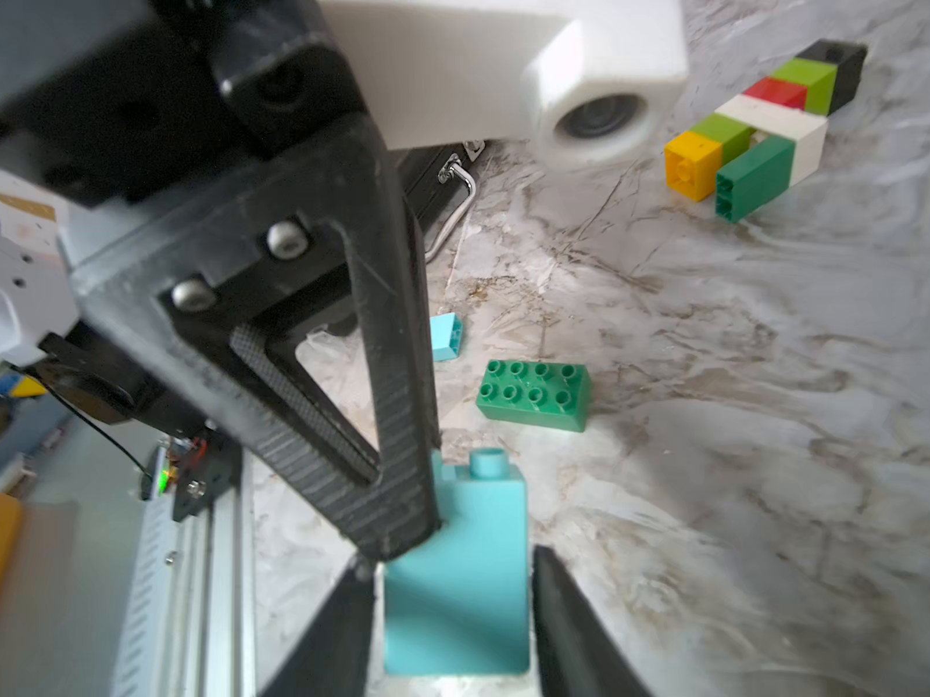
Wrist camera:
| the light blue brick at pixel (457, 586) depth (from camera) (centimeters) | 8.3 |
